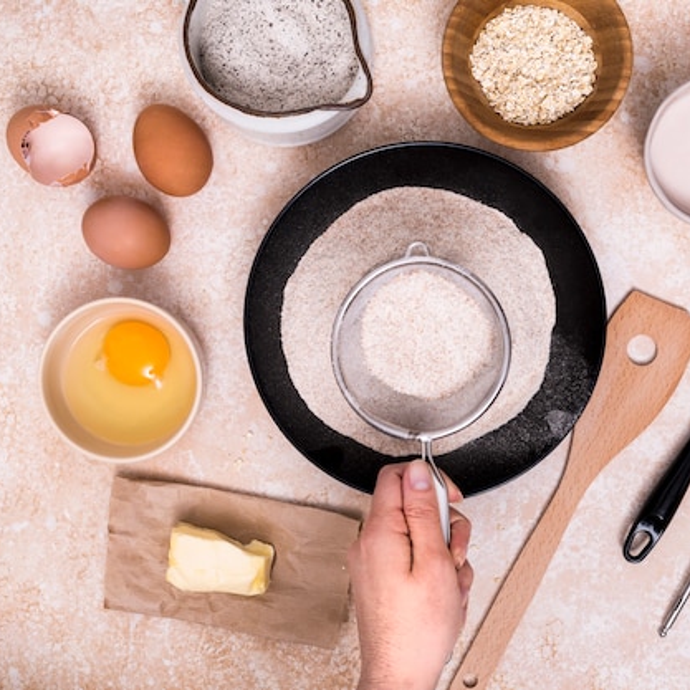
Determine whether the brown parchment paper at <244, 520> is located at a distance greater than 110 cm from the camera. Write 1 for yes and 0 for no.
0

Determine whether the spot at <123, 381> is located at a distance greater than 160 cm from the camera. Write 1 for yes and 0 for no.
0

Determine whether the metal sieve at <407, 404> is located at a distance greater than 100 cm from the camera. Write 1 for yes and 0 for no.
0

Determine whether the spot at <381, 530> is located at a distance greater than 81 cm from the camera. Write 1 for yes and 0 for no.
0

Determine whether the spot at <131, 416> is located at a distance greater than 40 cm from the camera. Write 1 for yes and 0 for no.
1

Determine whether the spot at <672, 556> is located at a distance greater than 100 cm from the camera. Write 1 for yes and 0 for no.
0

